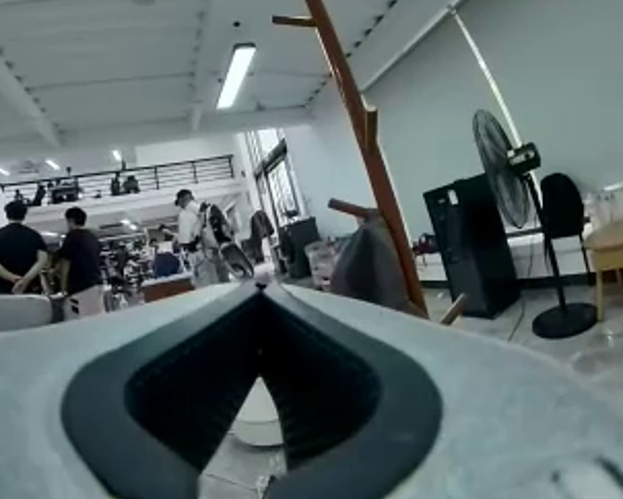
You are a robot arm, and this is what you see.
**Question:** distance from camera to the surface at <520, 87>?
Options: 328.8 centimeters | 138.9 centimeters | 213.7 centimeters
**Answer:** 213.7 centimeters

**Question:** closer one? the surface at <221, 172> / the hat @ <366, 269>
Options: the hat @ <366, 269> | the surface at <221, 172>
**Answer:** the hat @ <366, 269>

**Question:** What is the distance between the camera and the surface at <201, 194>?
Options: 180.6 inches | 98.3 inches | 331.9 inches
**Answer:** 180.6 inches

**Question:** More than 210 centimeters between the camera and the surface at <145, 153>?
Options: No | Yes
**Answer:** Yes

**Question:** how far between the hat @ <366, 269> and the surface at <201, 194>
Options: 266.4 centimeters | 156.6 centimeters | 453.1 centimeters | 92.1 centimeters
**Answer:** 453.1 centimeters

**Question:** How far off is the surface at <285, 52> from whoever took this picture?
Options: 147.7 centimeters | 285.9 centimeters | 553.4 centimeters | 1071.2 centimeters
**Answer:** 285.9 centimeters

